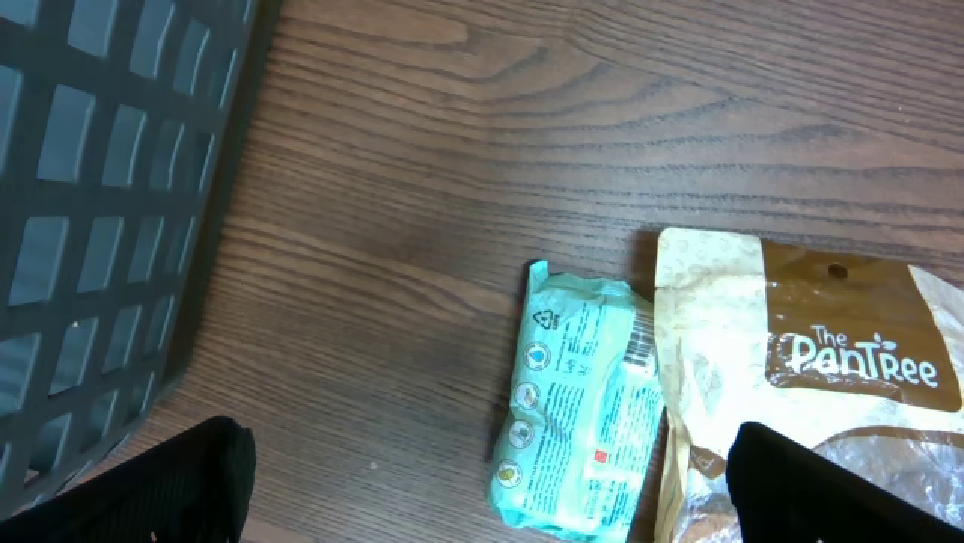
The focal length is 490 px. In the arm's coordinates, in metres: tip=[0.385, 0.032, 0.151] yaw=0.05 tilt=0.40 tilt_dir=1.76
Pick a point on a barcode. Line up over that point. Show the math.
Barcode: pixel (637, 356)
Where the gripper would land: (499, 320)
Gap right in the image ≈ 0.064 m
Gap up in the image ≈ -0.012 m
Image right, in the arm's axes = (cos(yaw), sin(yaw)) = (cos(0.05), sin(0.05)) = (0.999, 0.050)
Image up, in the arm's axes = (-sin(yaw), cos(yaw)) = (-0.050, 0.999)
Move = gap right * image right + gap up * image up = 0.064 * (0.999, 0.050) + (-0.012) * (-0.050, 0.999) = (0.065, -0.009) m
Target = tip + move = (0.385, 0.032) + (0.065, -0.009) = (0.450, 0.023) m
Length of the move = sqrt(0.065^2 + (-0.009)^2) = 0.066 m
Lined up to begin with (within 0.02 m)? 0.066 >= 0.02, so no
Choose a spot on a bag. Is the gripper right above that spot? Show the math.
Bag: pixel (811, 338)
Where the gripper would land: (499, 320)
Gap right in the image ≈ 0.124 m
Gap up in the image ≈ 0.003 m
Image right, in the arm's axes = (cos(yaw), sin(yaw)) = (cos(0.05), sin(0.05)) = (0.999, 0.050)
Image up, in the arm's axes = (-sin(yaw), cos(yaw)) = (-0.050, 0.999)
Move = gap right * image right + gap up * image up = 0.124 * (0.999, 0.050) + 0.003 * (-0.050, 0.999) = (0.124, 0.009) m
Target = tip + move = (0.385, 0.032) + (0.124, 0.009) = (0.509, 0.041) m
Length of the move = sqrt(0.124^2 + 0.009^2) = 0.124 m
Lined up (within 0.02 m)? 0.124 >= 0.02, so no
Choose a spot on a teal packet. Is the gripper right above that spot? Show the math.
Teal packet: pixel (577, 438)
Where the gripper would land: (499, 320)
Gap right in the image ≈ 0.038 m
Gap up in the image ≈ -0.051 m
Image right, in the arm's axes = (cos(yaw), sin(yaw)) = (cos(0.05), sin(0.05)) = (0.999, 0.050)
Image up, in the arm's axes = (-sin(yaw), cos(yaw)) = (-0.050, 0.999)
Move = gap right * image right + gap up * image up = 0.038 * (0.999, 0.050) + (-0.051) * (-0.050, 0.999) = (0.041, -0.049) m
Target = tip + move = (0.385, 0.032) + (0.041, -0.049) = (0.426, -0.017) m
Length of the move = sqrt(0.041^2 + (-0.049)^2) = 0.064 m
Lined up (within 0.02 m)? 0.064 >= 0.02, so no
